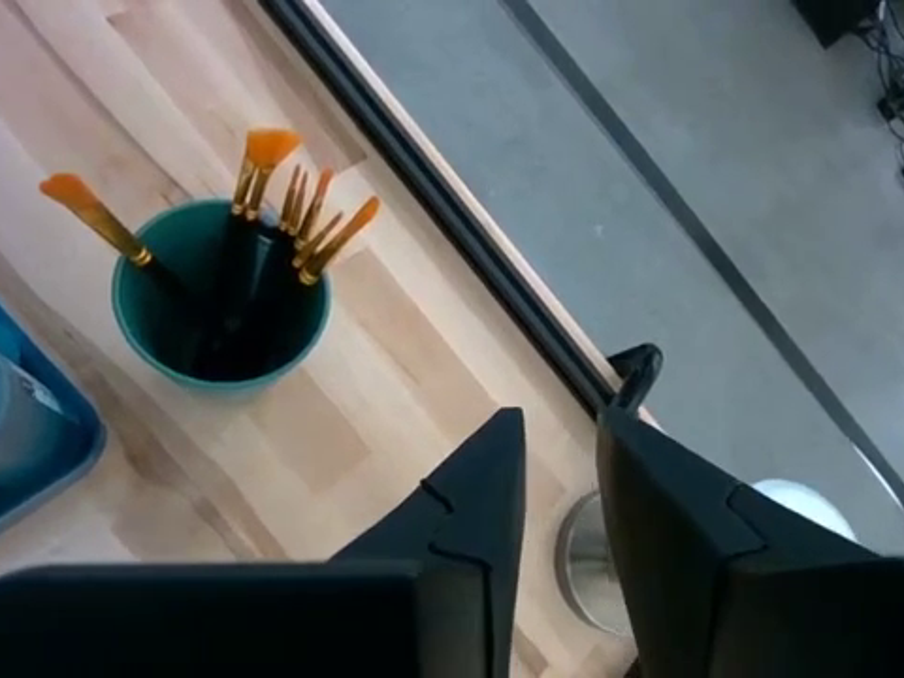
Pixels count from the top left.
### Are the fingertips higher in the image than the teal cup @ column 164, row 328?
No.

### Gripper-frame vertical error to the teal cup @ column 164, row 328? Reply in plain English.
It's 1.8 inches down.

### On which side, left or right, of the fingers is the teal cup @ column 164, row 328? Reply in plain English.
That's left.

